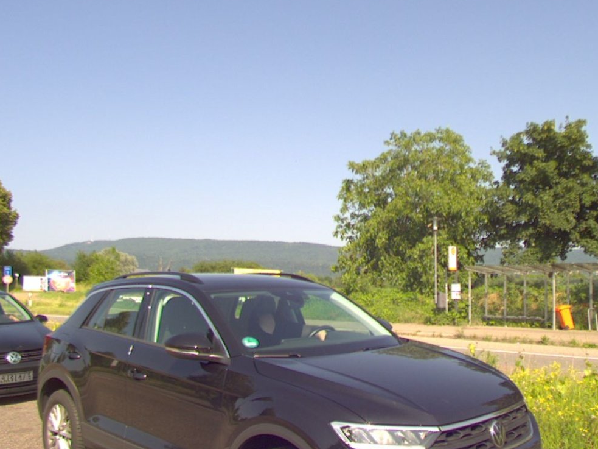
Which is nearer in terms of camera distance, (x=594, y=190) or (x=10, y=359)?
(x=10, y=359)

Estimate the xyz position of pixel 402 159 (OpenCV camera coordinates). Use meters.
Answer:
(5.93, -3.57, 34.21)

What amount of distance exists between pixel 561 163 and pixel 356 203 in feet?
38.7

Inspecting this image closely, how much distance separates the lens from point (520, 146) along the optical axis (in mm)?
31222

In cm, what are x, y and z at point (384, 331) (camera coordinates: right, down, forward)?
(65, 79, 450)

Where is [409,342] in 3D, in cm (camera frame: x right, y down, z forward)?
(81, 83, 431)

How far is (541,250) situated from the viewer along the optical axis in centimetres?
2949

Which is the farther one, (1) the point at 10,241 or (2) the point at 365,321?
(1) the point at 10,241

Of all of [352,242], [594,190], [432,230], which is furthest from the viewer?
[352,242]

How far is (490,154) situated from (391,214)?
20.6 ft

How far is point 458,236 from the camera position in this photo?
3173cm

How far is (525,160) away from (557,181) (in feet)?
9.60

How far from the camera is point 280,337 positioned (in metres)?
4.85

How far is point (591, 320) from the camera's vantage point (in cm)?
2351

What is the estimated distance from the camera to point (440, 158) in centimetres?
3391

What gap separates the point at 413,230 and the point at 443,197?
2.82 m

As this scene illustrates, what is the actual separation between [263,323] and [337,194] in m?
32.9

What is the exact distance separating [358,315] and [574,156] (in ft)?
94.6

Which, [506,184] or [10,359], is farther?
[506,184]

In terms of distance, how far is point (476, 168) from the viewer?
1483 inches

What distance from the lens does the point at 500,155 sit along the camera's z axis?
1284 inches

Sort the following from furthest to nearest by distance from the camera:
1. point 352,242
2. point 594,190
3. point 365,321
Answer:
point 352,242 → point 594,190 → point 365,321

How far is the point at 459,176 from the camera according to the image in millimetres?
33383
